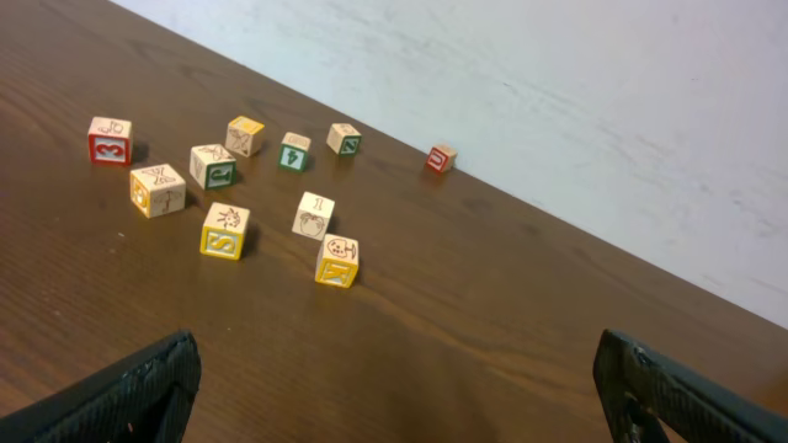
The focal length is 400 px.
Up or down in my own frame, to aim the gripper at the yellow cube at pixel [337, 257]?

down

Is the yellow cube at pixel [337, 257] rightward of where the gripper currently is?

no

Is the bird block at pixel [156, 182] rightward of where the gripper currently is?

no

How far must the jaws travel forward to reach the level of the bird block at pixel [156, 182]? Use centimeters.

22.5

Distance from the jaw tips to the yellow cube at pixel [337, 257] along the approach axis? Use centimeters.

20.9

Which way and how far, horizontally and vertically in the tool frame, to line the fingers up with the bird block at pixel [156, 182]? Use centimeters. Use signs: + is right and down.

(-18.6, 3.3)

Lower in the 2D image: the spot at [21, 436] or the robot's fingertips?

the spot at [21, 436]

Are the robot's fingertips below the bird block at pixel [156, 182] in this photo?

yes

